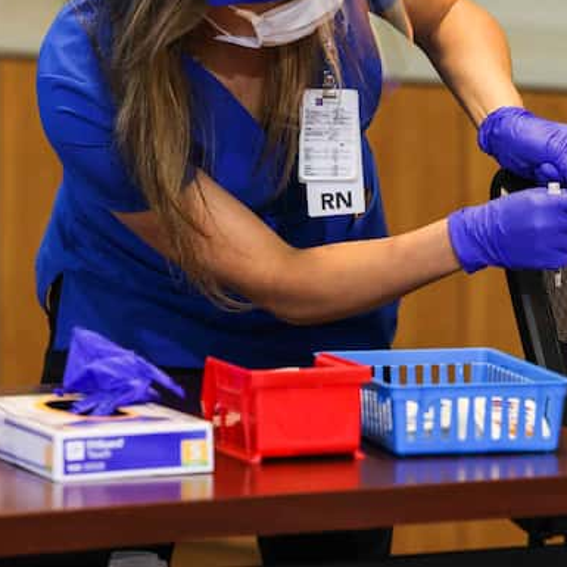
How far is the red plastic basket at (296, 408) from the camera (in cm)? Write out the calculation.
Opposite edges: (202, 411), (362, 404)
Physical size ≈ 12.6 cm
Size in the image = √((362 - 202)² + (411 - 404)²) = 160 px
Focal length ≈ 3430 px
Depth = focal length × physical size / size in the image = 3430 × 12.6 / 160 = 270.1 cm
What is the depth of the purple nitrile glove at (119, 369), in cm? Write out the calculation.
Opposite edges: (70, 339), (182, 397)
Physical size ≈ 10.2 cm
Size in the image = √((182 - 70)² + (397 - 339)²) = 126 px
Depth = focal length × physical size / size in the image = 3430 × 10.2 / 126 = 277.7 cm
